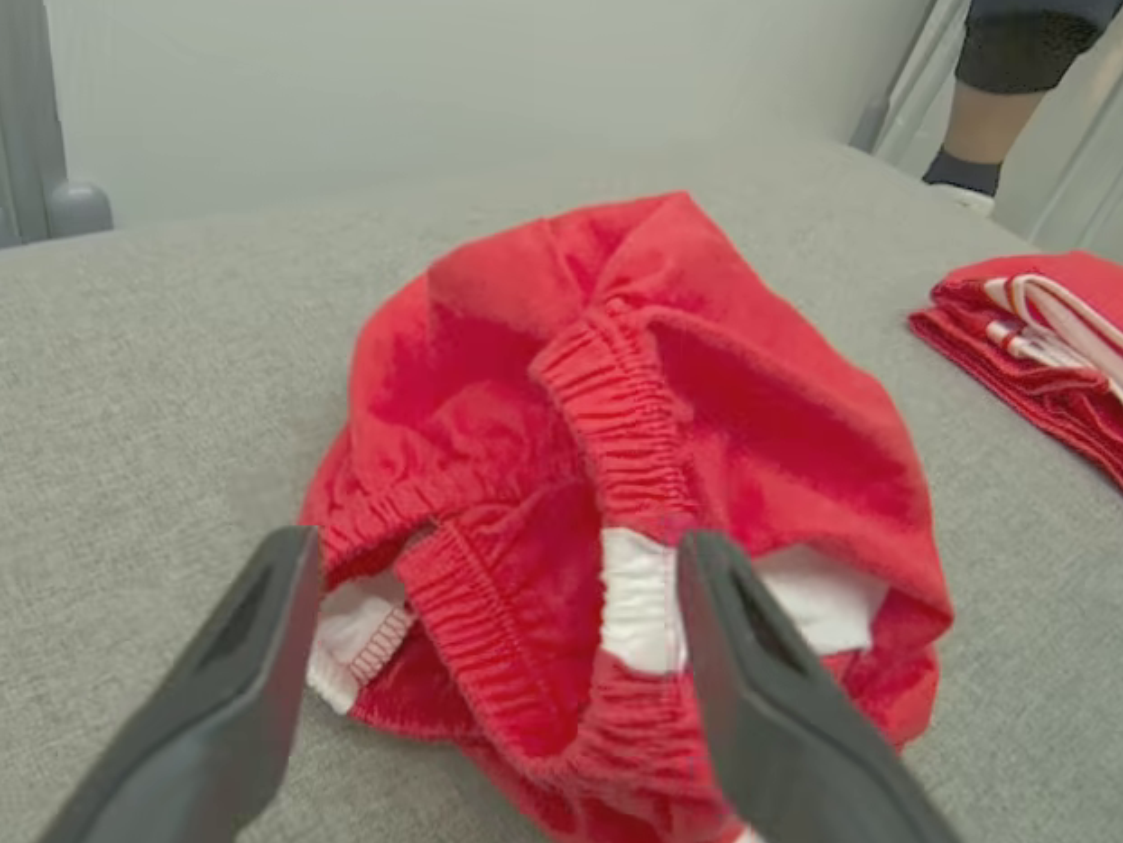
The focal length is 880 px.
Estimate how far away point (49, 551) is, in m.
0.23
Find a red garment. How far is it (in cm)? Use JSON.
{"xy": [602, 398], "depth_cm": 15.0}
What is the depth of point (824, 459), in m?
0.19
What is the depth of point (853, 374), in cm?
20.0
